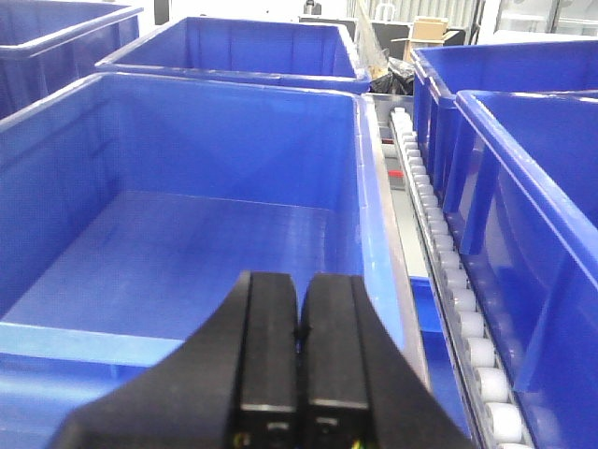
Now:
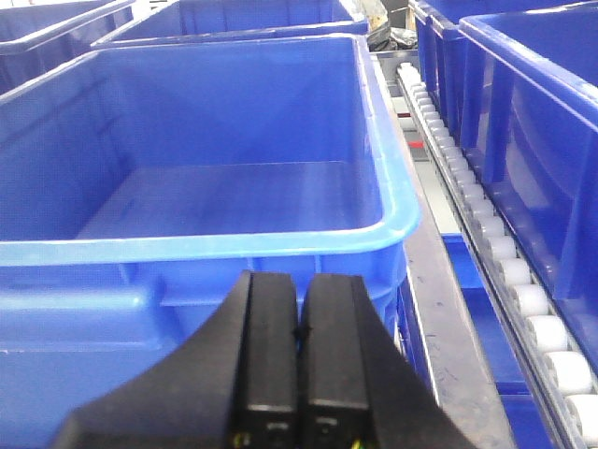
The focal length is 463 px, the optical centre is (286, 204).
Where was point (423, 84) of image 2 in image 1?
[414, 134]
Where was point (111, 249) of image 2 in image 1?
[105, 343]
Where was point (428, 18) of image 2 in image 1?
[427, 79]
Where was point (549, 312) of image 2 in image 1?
[508, 400]
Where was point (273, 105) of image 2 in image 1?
[268, 148]
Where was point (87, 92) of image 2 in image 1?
[86, 115]
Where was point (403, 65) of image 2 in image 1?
[397, 109]
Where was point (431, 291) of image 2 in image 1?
hidden
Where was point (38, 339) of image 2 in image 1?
[20, 417]
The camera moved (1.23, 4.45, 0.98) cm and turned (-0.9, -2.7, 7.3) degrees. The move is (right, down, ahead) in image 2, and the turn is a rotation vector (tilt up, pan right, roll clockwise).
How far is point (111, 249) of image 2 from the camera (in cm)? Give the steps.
In image 1: (105, 343)
Lens distortion: small
Without the rotation = (105, 343) rotated by (0.9, 2.7, -7.3) degrees = (149, 353)
Shift in y = 353 - 249 = 104 px
Pixels from centre = 353 - 204 = 149 px
Depth = (focal length * move down - pixels from centre * move ahead) / shift = (463 * 4.45 - 149 * 0.98) / 104 = (2060.35 - 146.02) / 104 = 1914.33 / 104 = 18.4 cm
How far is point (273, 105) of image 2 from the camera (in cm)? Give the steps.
In image 1: (268, 148)
Lens distortion: small
Without the rotation = (268, 148) rotated by (0.9, 2.7, -7.3) degrees = (282, 142)
Shift in y = 142 - 105 = 37 px
Pixels from centre = 142 - 204 = -62 px
Depth = (focal length * move down - pixels from centre * move ahead) / shift = (463 * 4.45 - (-62) * 0.98) / 37 = (2060.35 - (-60.76)) / 37 = 2121.11 / 37 = 57.3 cm
